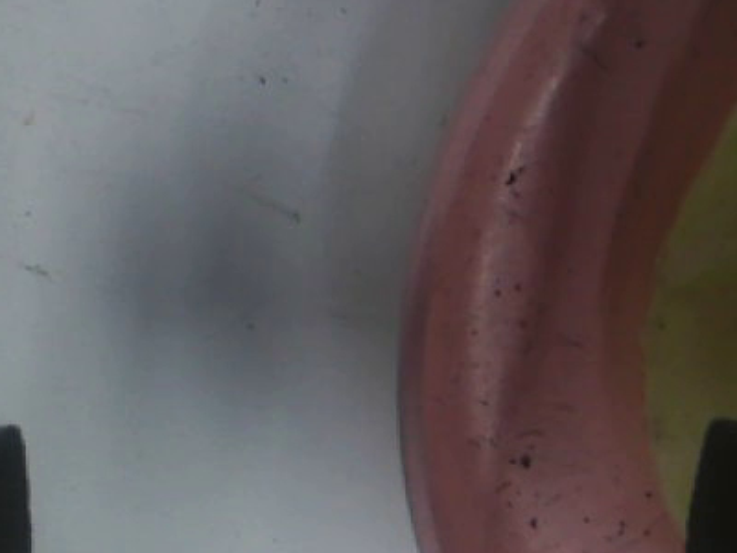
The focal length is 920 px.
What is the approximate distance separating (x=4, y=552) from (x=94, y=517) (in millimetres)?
61

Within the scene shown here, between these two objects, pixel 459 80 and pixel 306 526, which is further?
pixel 306 526

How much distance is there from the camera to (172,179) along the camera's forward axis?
15.5 cm

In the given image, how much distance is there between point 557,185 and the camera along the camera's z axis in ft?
0.520

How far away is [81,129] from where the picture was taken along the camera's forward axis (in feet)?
0.494

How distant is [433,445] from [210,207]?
0.058 metres

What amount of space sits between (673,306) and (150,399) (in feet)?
0.305

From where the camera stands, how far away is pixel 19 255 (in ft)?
0.509

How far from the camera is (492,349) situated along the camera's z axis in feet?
0.540

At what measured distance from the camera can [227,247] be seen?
6.27 inches

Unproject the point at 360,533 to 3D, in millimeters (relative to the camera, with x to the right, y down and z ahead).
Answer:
(-2, 49, 178)

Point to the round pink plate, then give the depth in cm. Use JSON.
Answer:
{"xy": [527, 400], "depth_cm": 16.9}

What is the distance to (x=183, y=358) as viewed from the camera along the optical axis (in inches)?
6.45

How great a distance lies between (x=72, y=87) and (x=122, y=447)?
64mm

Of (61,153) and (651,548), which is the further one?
(651,548)

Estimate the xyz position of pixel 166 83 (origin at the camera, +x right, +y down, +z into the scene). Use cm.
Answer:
(-3.3, -3.2, 15.0)

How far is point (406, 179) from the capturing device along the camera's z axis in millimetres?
160
